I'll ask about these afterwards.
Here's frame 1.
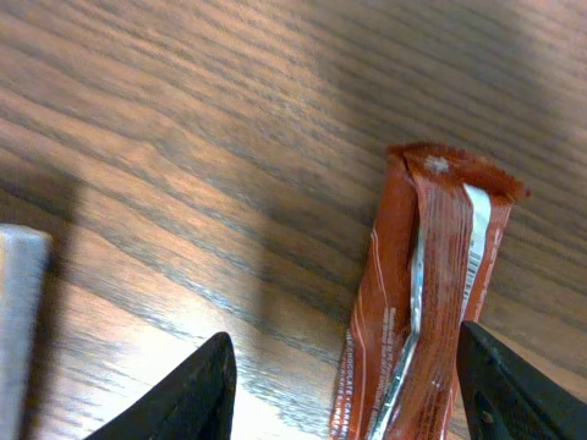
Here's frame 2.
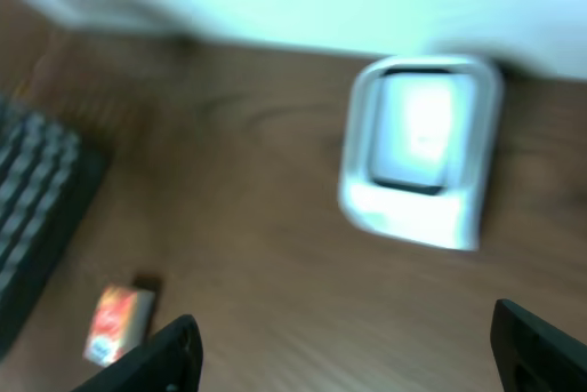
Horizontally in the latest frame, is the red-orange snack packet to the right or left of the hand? left
